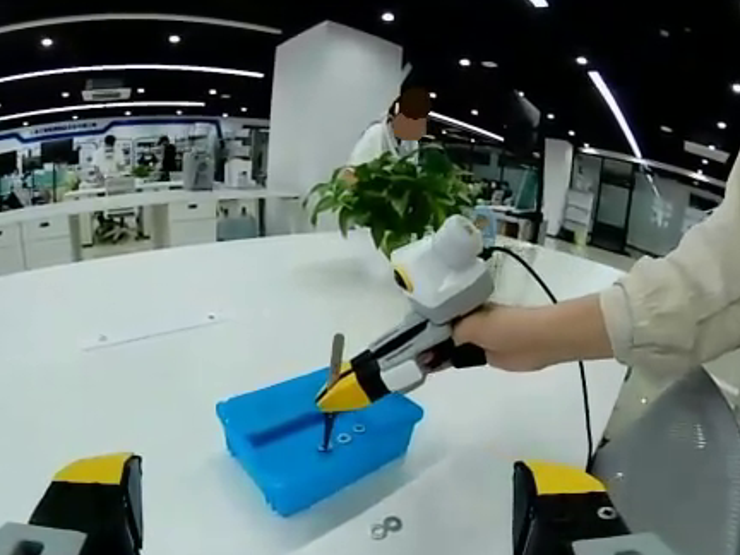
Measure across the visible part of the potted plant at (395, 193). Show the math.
Real span: about 30.9 cm
Endpoints: (339, 226), (451, 162)
Apparent span = sqrt((451 - 339)^2 + (226 - 162)^2) = 129 px
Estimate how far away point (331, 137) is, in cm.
310.1
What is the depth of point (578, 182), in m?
4.848
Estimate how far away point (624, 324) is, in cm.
21.3
